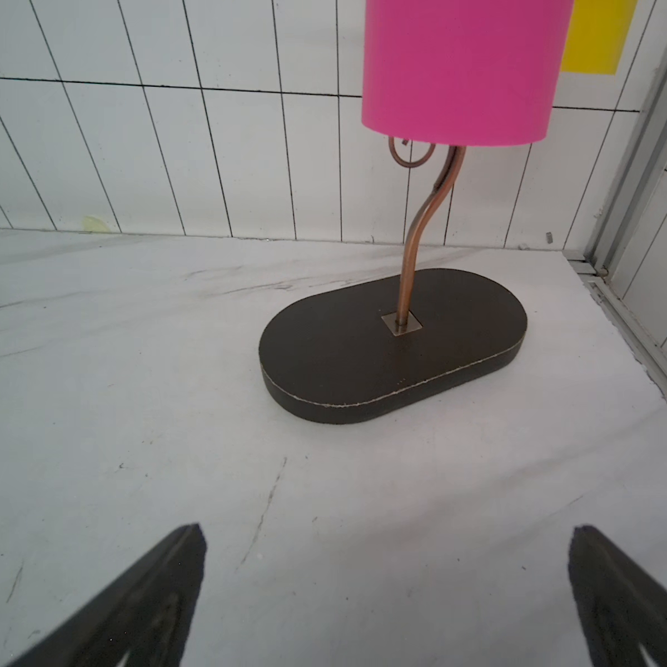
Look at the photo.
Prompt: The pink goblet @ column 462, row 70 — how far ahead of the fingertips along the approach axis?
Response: approximately 9.5 cm

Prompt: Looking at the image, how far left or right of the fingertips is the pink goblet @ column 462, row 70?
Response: 2.6 cm to the right

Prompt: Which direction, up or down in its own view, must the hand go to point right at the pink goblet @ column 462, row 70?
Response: up

